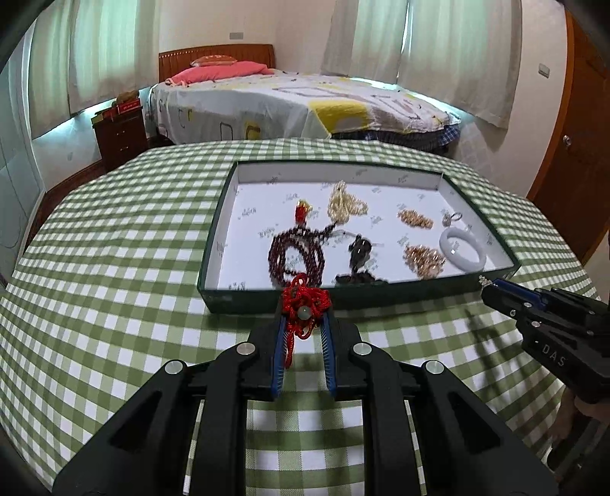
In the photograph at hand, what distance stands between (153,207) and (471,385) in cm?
40.8

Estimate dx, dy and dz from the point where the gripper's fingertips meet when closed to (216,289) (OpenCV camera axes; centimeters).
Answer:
(-5.9, -0.6, 1.7)

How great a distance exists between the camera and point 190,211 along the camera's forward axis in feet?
0.875

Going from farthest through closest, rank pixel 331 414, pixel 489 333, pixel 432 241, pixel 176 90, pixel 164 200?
1. pixel 176 90
2. pixel 164 200
3. pixel 432 241
4. pixel 489 333
5. pixel 331 414

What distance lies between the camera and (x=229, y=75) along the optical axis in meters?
1.542

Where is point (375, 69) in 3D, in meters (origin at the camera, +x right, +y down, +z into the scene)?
(0.562, -1.417, 1.431)

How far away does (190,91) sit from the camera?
3.008 ft

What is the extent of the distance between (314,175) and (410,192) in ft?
0.499

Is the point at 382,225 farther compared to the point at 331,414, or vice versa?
the point at 382,225

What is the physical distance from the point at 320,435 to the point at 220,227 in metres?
0.196

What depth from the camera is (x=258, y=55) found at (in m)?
2.028

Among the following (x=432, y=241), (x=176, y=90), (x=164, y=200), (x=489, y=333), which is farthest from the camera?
(x=176, y=90)

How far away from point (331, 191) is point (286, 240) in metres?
0.121

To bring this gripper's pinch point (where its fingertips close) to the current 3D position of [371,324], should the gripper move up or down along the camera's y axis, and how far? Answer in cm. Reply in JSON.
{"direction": "down", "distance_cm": 2.9}

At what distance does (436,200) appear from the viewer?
0.328 metres

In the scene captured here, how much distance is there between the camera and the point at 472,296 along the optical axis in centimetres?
19.9

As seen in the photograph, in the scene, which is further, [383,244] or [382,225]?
[382,225]

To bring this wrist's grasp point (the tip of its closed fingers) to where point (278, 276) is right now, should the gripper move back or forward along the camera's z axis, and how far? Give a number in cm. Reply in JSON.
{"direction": "forward", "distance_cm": 6.2}

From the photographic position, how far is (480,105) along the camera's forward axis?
3.410 ft

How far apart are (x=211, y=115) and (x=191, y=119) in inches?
10.77

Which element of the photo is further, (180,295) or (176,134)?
(176,134)

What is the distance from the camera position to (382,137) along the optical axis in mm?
733

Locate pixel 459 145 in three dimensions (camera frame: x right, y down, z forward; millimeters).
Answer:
(1157, -751, 1361)

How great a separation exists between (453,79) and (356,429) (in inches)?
72.78

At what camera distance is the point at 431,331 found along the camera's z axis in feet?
0.564

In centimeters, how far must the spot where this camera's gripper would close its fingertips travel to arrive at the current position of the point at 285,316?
3.3

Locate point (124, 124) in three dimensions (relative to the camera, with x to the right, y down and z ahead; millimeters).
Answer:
(-1476, -990, 1293)
